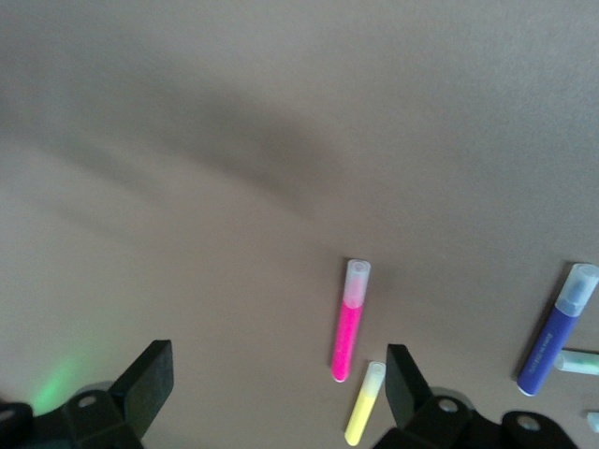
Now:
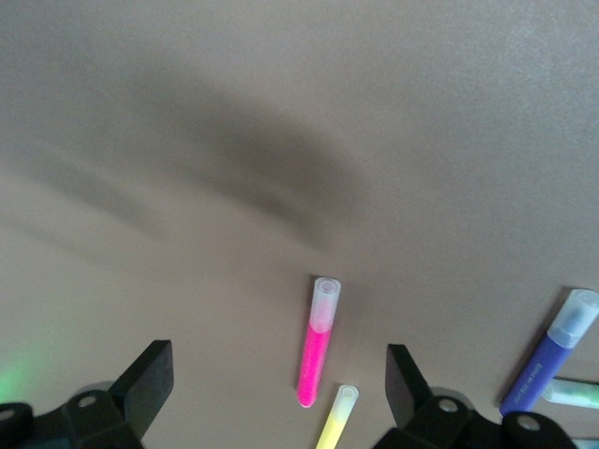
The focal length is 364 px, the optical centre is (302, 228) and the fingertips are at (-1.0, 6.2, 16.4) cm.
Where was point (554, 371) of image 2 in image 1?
[563, 341]
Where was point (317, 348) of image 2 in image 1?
[350, 323]
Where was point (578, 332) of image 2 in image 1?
[582, 301]
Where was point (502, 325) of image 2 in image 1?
[514, 298]
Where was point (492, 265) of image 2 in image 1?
[501, 243]
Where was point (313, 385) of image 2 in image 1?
[346, 360]
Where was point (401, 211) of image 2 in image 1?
[419, 199]
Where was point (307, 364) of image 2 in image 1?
[341, 339]
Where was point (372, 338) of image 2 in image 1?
[399, 314]
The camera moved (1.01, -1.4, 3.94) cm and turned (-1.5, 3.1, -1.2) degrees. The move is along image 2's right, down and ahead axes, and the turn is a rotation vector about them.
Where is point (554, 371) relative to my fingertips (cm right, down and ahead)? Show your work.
Match in image 1: (563, 341)
Lens distortion: small
With the camera's turn undone = (563, 341) rotated by (1.5, -3.1, 1.2) degrees = (530, 332)
Parallax in y = 332 - 371 = -39 px
Pixels from centre = 332 - 228 = 104 px
Depth = (focal length * move down - pixels from centre * move ahead) / parallax = (364 * (-1.4) - 104 * 3.94) / (-39) = (-509.6 - 409.76) / (-39) = -919.36 / (-39) = 23.6 cm
Right of the camera: about 16.6 cm
Down from the camera: about 9.4 cm
Offset = (right, down, depth) - fingertips = (16.6, 9.4, 23.6) - (-1.0, 6.2, 16.4) = (17.6, 3.2, 7.2) cm
Would the fingertips close on that exact spot? no
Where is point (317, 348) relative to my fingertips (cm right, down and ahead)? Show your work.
Match in image 1: (350, 323)
Lens distortion: small
With the camera's turn undone = (350, 323) rotated by (1.5, -3.1, 1.2) degrees = (328, 313)
Parallax in y = 313 - 348 = -35 px
Pixels from centre = 313 - 228 = 85 px
Depth = (focal length * move down - pixels from centre * move ahead) / parallax = (364 * (-1.4) - 85 * 3.94) / (-35) = (-509.6 - 334.9) / (-35) = -844.5 / (-35) = 24.1 cm
Right of the camera = (x - centre x) * depth / focal length = (317 - 302) * 24.1 / 364 = 1.0 cm
Down from the camera = (y - centre y) * depth / focal length = (348 - 228) * 24.1 / 364 = 7.9 cm
Offset = (right, down, depth) - fingertips = (1.0, 7.9, 24.1) - (-1.0, 6.2, 16.4) = (2.0, 1.7, 7.7) cm
Would the fingertips close on that exact spot? no
